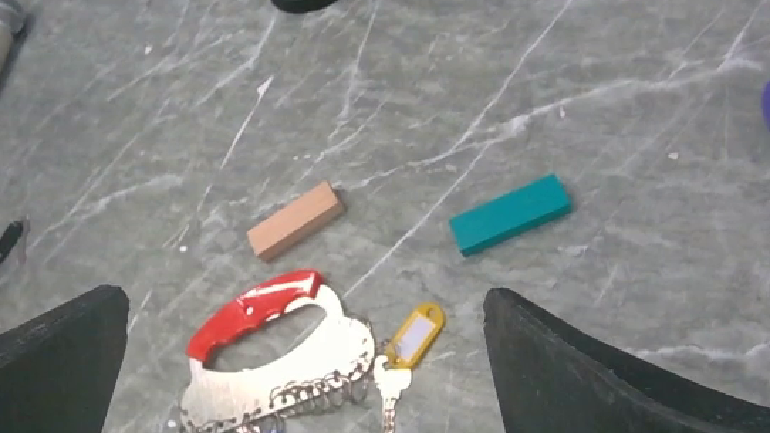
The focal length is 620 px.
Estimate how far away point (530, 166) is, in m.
0.422
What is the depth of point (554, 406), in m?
0.102
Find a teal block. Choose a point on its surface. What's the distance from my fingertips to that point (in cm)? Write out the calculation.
Where the fingertips would meet: pixel (302, 297), depth ≈ 14.9 cm
Teal block: pixel (534, 205), depth ≈ 39.5 cm
Forward = object depth - fingertip depth = 39.5 - 14.9 = 24.6 cm
Right of the fingertips ≈ 13.9 cm
Down from the fingertips ≈ -2.8 cm
Distance = sqrt(forward^2 + right^2 + down^2) = sqrt(24.6^2 + 13.9^2 + (-2.8)^2) = 28.4 cm
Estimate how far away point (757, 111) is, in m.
0.374
